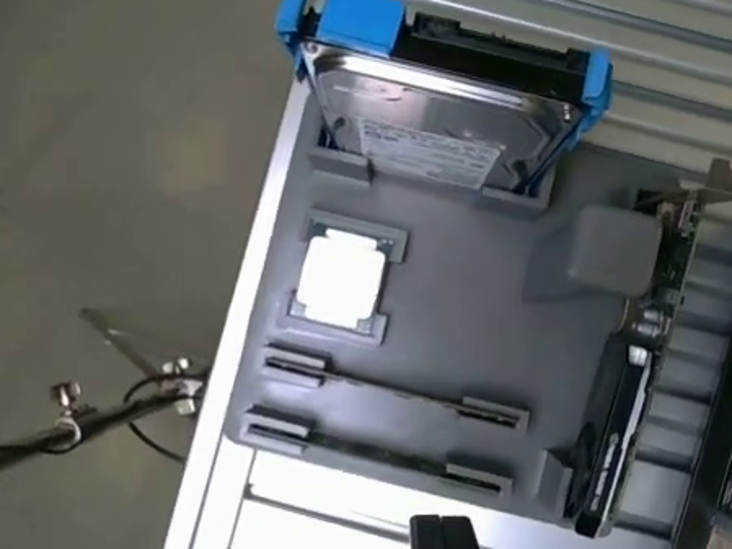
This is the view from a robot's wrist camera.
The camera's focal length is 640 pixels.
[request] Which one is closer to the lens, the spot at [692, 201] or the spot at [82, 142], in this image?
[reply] spot at [692, 201]
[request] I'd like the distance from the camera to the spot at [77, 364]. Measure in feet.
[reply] 4.1
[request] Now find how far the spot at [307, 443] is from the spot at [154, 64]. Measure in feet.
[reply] 3.8
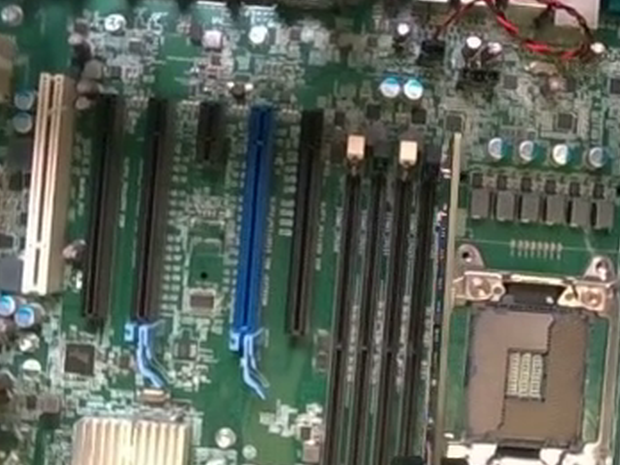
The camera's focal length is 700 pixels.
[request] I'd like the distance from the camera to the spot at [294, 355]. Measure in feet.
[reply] 1.0
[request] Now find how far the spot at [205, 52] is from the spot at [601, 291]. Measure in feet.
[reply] 0.6
